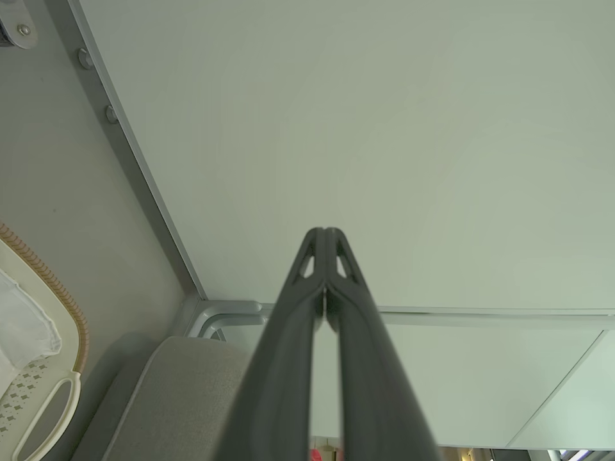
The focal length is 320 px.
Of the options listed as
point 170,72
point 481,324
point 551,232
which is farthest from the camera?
point 481,324

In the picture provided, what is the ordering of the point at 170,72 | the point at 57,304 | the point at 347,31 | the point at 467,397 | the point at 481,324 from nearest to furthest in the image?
the point at 57,304, the point at 347,31, the point at 170,72, the point at 481,324, the point at 467,397

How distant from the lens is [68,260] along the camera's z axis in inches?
21.96

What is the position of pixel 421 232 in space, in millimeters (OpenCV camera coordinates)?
(251, 4, 677)

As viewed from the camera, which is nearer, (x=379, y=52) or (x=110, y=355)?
(x=379, y=52)

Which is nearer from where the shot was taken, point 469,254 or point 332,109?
point 332,109

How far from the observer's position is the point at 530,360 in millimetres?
930

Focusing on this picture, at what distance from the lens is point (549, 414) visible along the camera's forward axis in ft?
3.927

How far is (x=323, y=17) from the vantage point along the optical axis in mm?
449

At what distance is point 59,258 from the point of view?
0.538 meters

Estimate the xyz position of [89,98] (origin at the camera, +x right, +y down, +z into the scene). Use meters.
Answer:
(-0.424, -0.257, 0.596)

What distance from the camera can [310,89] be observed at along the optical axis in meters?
0.517

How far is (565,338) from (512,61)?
0.819 m

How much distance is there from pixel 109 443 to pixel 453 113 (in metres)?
0.811

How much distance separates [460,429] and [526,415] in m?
0.256

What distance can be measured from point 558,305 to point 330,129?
2.427ft

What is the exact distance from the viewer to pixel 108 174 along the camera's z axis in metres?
0.649

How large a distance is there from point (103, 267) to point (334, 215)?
1.595ft

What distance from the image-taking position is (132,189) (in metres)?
0.721

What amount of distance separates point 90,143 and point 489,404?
1443 millimetres

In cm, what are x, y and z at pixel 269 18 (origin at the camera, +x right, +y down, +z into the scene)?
(-5.7, -32.2, 45.8)

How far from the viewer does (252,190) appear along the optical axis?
2.160 ft

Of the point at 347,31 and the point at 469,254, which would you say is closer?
the point at 347,31
